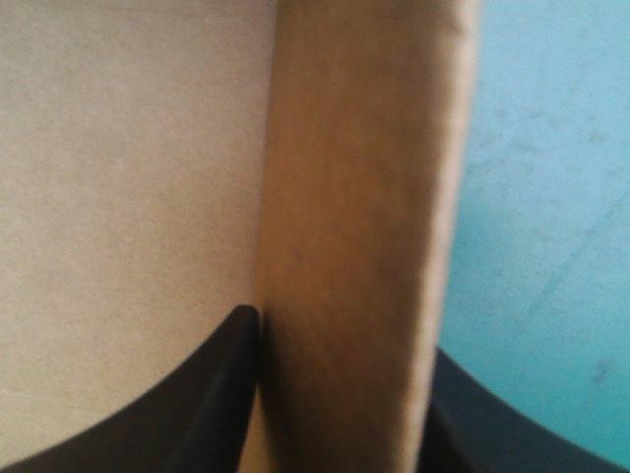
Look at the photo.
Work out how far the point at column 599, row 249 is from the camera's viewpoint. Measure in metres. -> about 0.151 metres
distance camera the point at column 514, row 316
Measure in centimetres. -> about 15.8 centimetres
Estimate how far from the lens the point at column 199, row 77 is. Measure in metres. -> about 0.148 metres
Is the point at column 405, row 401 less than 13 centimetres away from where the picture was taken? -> yep
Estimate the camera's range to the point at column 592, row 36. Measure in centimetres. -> about 13.7 centimetres
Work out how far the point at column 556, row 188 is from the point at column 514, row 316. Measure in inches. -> about 1.7 inches
